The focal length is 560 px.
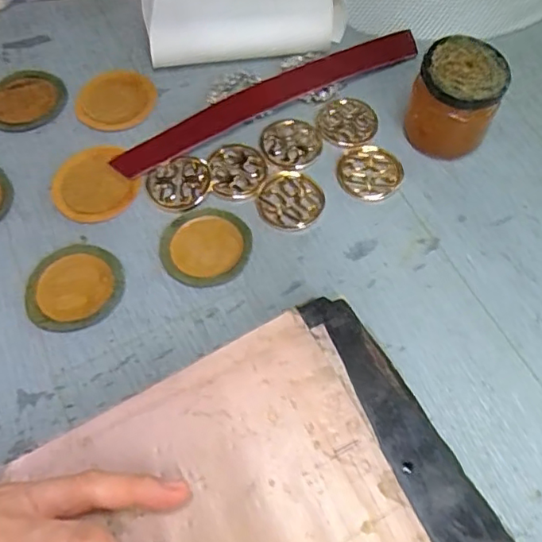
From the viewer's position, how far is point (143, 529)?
26.9 centimetres

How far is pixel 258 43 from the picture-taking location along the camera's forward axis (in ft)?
1.459

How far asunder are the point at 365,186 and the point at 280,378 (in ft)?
0.544

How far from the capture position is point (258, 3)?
44.4cm

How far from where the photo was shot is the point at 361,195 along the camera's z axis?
1.289 feet

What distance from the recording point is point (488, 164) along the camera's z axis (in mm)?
398

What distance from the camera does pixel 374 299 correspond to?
1.165 feet

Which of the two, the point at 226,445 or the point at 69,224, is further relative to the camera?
the point at 69,224

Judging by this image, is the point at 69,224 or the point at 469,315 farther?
the point at 69,224

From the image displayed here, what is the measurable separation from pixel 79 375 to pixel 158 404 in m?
0.075

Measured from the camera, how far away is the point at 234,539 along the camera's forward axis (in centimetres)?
26.3

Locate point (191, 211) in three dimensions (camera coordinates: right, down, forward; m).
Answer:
(-0.053, -0.041, 0.388)

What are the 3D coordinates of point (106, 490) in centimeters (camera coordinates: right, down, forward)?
(-7.0, 9.5, 25.8)

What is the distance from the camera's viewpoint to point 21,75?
0.450m

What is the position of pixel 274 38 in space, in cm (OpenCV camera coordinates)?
(0.3, -18.8, 44.4)

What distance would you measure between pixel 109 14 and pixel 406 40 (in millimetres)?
254

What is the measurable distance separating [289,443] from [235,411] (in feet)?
0.102

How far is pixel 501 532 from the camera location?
0.845 feet

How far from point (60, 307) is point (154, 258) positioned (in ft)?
0.206

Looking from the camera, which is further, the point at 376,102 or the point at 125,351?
the point at 376,102

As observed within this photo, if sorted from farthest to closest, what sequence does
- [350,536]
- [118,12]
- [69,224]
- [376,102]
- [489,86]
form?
1. [118,12]
2. [376,102]
3. [69,224]
4. [489,86]
5. [350,536]

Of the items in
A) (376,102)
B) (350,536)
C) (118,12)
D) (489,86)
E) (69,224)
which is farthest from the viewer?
(118,12)

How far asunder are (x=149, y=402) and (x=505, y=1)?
0.435 metres
